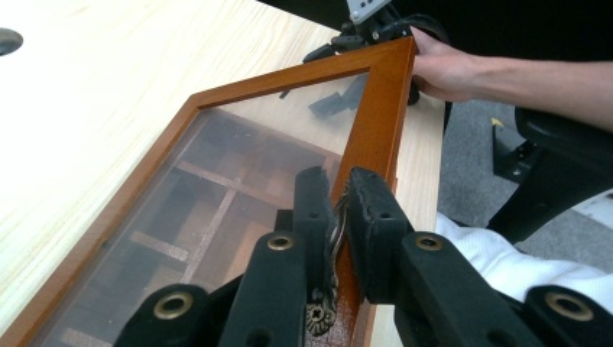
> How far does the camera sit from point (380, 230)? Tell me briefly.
7.7 cm, roughly.
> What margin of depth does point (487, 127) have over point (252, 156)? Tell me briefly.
Point (487, 127) sits 143.6 cm further back.
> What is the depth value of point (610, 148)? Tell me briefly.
About 34.1 cm.
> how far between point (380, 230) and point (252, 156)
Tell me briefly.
Somewhere around 15.8 cm.
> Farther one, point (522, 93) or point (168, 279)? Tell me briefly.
point (522, 93)
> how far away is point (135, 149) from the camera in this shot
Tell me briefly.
Roughly 30.8 cm.
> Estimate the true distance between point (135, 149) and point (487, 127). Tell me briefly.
About 177.5 cm, straight-line.
